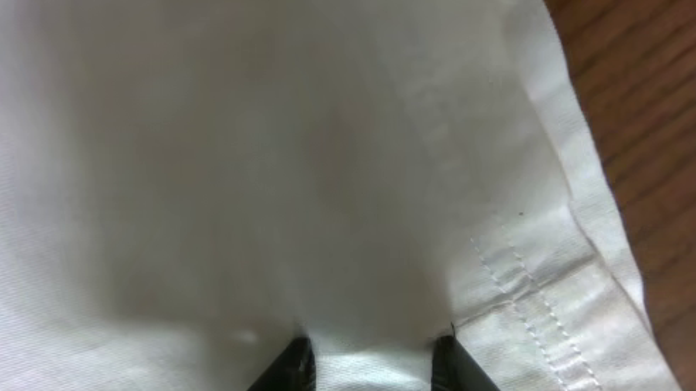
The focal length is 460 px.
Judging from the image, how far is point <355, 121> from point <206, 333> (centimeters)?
~5.2cm.
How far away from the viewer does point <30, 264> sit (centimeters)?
~9.0cm.
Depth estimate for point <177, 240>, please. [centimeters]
~8.9cm.
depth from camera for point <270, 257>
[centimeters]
~8.9cm.
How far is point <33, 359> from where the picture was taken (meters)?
~0.096m.
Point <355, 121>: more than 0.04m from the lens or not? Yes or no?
Yes.
